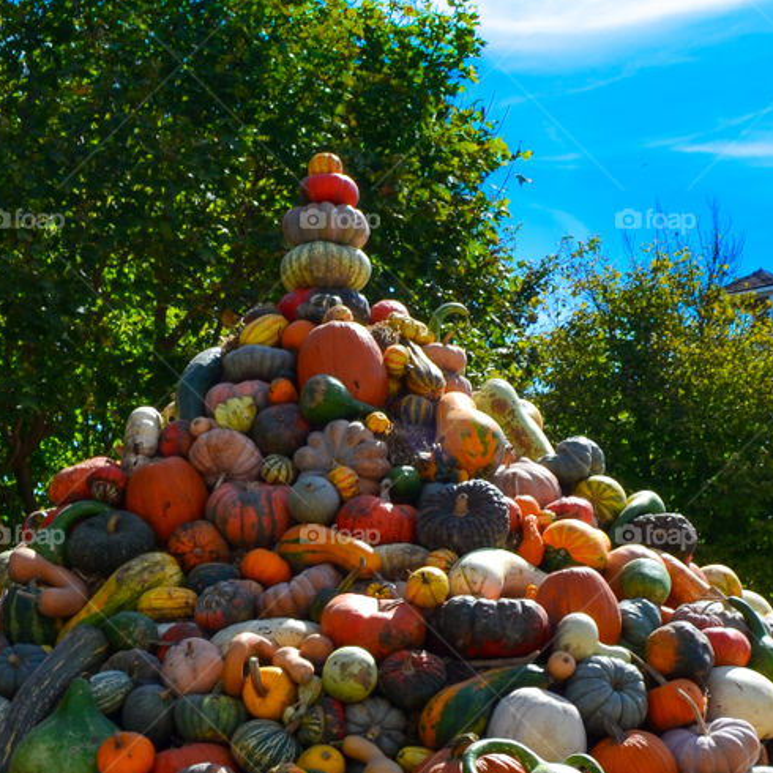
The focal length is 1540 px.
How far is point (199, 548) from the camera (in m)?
8.961
